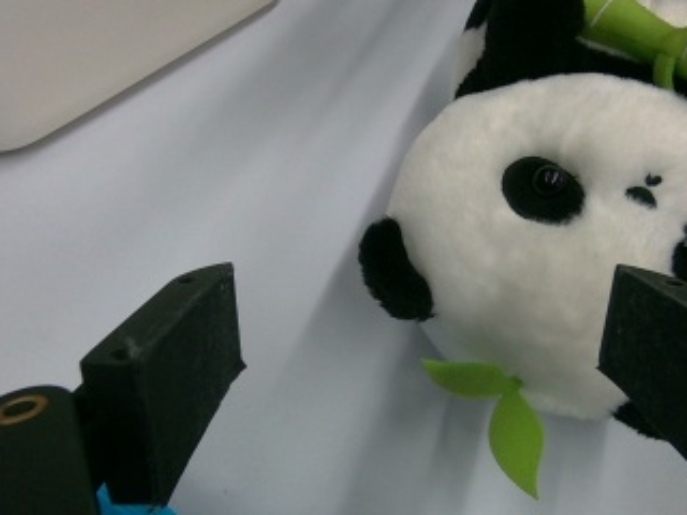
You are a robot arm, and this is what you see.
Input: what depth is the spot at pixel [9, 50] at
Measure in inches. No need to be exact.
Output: I'd estimate 9 inches.
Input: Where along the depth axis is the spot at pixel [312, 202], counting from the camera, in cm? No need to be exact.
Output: Maybe 26 centimeters.
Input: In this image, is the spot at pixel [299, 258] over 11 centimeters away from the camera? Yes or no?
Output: Yes
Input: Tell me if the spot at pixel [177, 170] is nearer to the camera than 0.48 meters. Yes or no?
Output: Yes
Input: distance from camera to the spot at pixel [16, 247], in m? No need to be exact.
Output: The camera is 0.24 meters from the spot at pixel [16, 247].
